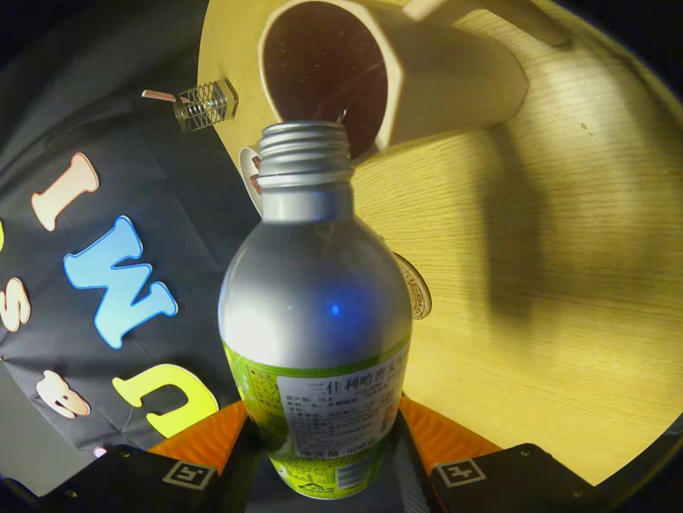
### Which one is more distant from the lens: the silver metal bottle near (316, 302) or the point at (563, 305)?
The point at (563, 305)

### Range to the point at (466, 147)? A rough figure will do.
7 inches

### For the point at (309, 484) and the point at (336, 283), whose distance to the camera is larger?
The point at (309, 484)

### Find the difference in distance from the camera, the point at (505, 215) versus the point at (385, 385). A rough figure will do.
3 inches

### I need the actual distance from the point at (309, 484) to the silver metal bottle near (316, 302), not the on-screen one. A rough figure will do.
5 inches

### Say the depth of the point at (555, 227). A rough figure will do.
5 inches

